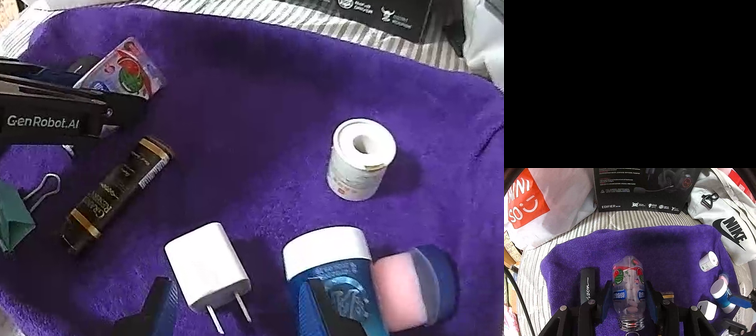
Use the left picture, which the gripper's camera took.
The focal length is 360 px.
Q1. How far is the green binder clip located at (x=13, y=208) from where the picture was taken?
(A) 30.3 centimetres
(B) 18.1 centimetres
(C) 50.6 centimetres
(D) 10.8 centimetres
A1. (B) 18.1 centimetres

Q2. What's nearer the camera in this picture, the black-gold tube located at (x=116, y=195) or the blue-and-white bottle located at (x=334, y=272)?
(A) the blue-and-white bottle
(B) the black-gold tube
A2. (A) the blue-and-white bottle

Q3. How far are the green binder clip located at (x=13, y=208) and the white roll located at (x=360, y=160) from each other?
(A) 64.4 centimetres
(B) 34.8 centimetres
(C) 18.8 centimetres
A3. (C) 18.8 centimetres

